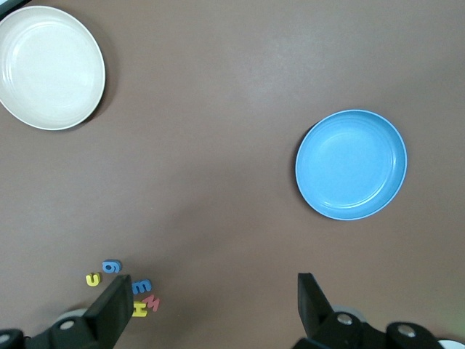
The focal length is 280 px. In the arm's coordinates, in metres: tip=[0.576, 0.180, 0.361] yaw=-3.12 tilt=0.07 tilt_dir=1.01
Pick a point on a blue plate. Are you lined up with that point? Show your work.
Blue plate: pixel (351, 163)
Going straight down, the gripper lands at: (233, 174)
Gap right in the image ≈ 0.215 m
Gap up in the image ≈ 0.019 m
Image right, in the arm's axes = (cos(yaw), sin(yaw)) = (cos(-3.12), sin(-3.12)) = (-1.000, -0.022)
Image up, in the arm's axes = (-sin(yaw), cos(yaw)) = (0.022, -1.000)
Move = gap right × image right + gap up × image up = 0.215 × (-1.000, -0.022) + 0.019 × (0.022, -1.000) = (-0.215, -0.024) m
Goal = tip + move = (0.576, 0.180) + (-0.215, -0.024) = (0.361, 0.156) m
Length of the move = √((-0.215)² + (-0.024)²) = 0.216 m
Lined up (within 0.02 m)? 0.216 ≥ 0.02, so no
